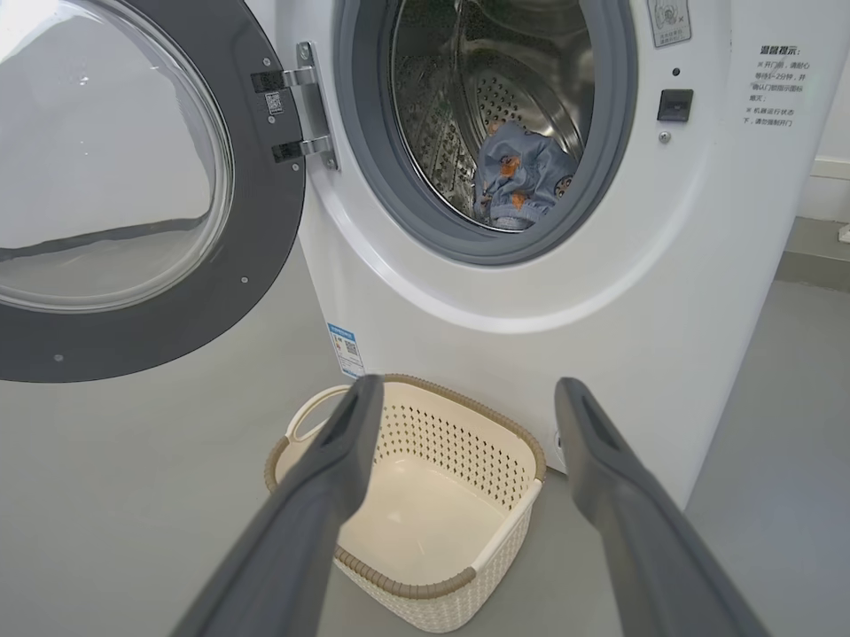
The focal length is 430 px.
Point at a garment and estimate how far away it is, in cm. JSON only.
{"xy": [524, 174], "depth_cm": 52.2}
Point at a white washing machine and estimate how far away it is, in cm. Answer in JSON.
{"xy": [138, 137], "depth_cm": 37.7}
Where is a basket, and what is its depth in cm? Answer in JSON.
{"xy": [430, 540], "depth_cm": 52.3}
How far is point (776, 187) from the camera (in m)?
0.28
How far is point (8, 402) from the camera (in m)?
0.81
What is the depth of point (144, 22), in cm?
36.0
